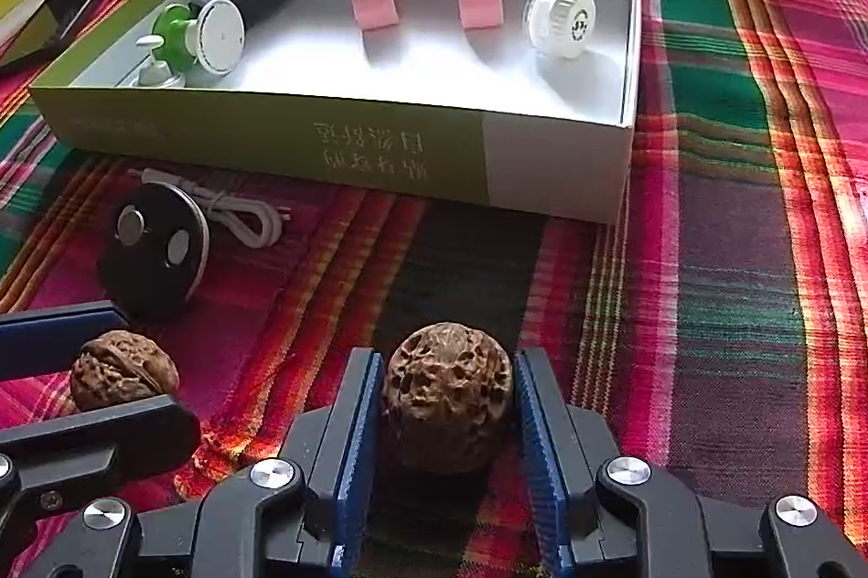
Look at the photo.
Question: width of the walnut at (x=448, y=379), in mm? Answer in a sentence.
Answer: The real width of the walnut at (x=448, y=379) is roughly 25 mm.

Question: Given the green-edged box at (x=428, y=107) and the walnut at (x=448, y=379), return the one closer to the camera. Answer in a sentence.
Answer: In this photo, of the green-edged box at (x=428, y=107) and the walnut at (x=448, y=379), the one closer to the camera is the walnut.

